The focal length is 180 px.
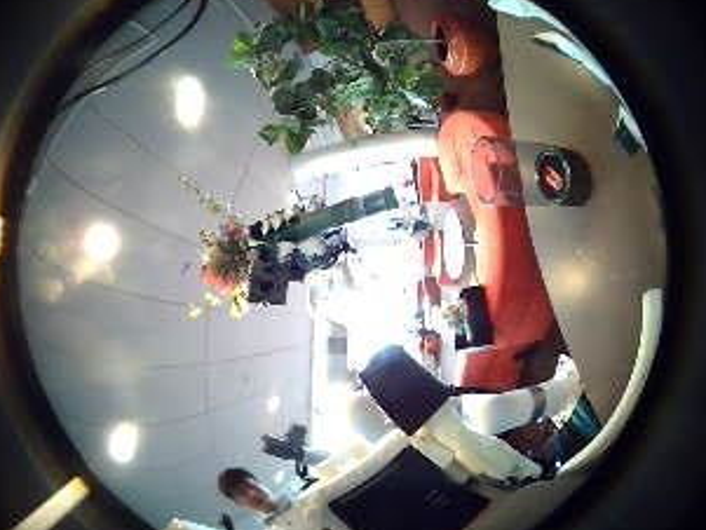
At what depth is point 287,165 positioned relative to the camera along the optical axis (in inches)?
114.75

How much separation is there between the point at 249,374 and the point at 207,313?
3.228 feet

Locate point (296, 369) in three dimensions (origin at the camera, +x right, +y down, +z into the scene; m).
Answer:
(-0.967, 1.849, 2.750)

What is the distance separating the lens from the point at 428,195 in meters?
3.189

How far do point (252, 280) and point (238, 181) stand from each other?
2.358 m

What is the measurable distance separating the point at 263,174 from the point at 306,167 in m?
0.866

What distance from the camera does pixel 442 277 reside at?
273.4 cm

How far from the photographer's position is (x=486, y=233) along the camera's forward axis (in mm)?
887

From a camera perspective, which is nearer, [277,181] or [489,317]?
[489,317]

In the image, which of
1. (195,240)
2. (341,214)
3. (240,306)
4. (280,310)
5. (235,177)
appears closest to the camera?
(341,214)

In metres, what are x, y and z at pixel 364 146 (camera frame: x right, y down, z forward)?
(0.219, -1.966, 2.589)

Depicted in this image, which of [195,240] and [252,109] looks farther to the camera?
[252,109]

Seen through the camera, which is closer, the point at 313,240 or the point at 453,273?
the point at 313,240

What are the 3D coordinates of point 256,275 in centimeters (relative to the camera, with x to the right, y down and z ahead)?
(-14.0, 1.6, 23.6)

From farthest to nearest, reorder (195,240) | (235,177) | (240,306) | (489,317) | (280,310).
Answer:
(280,310) > (235,177) > (195,240) > (489,317) > (240,306)

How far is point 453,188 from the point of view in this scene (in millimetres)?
1954

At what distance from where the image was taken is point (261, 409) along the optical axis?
71.26 inches

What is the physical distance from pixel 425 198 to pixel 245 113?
138.25 inches

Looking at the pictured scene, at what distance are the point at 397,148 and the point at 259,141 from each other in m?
2.240

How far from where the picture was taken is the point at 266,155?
7.738 feet

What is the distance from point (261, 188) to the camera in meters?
2.276

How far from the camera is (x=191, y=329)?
1220mm

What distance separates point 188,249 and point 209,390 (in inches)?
57.66
